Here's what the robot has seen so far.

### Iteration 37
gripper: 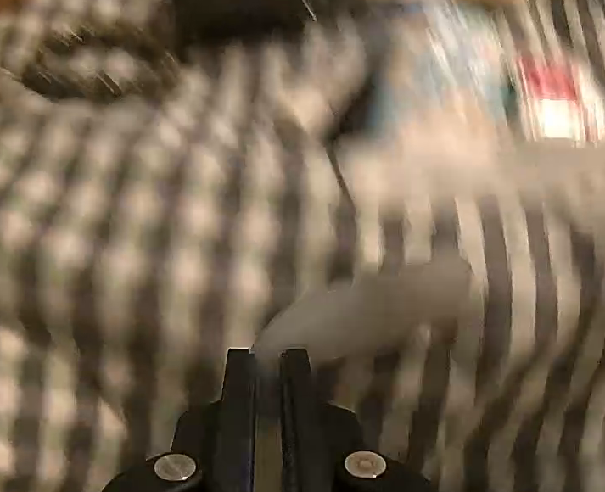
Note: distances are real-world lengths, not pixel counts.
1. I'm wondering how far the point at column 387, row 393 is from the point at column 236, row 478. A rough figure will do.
89 mm.

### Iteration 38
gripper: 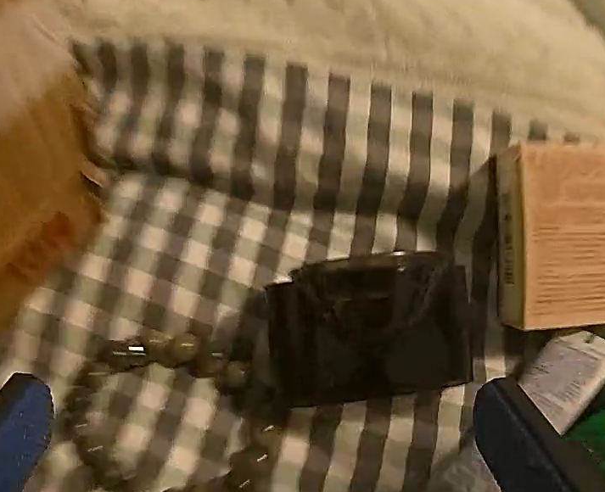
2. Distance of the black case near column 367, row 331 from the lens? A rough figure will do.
171 mm.
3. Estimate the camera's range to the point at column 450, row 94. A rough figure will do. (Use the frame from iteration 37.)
196 mm.
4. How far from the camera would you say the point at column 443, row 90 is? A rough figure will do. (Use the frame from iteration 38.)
221 mm.
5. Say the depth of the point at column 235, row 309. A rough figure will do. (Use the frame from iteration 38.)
196 mm.
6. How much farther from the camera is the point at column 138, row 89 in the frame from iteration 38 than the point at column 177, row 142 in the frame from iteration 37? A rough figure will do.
50 mm.
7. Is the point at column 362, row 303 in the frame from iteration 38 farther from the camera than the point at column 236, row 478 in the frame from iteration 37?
Yes.
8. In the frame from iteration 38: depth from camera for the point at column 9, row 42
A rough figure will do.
107 mm.
